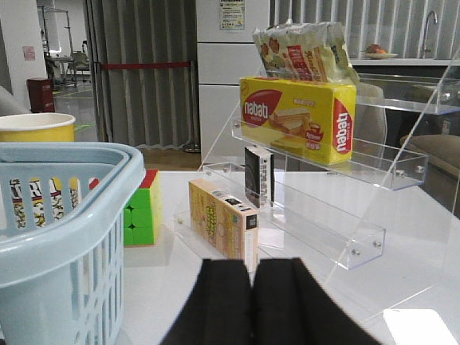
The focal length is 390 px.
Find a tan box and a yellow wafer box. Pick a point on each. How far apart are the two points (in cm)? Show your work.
Tan box: at (223, 219), depth ~ 51.6 cm
Yellow wafer box: at (304, 119), depth ~ 48.0 cm
Difference across the image ~ 16.2 cm
Depth difference = 51.6 - 48.0 = 3.6 cm
Distance = sqrt(difference across the image**2 + depth difference**2) = sqrt(16.2**2 + 3.6**2) = 16.6 cm
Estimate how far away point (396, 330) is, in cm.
41.0
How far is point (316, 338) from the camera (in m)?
0.075
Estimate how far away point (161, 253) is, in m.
0.557
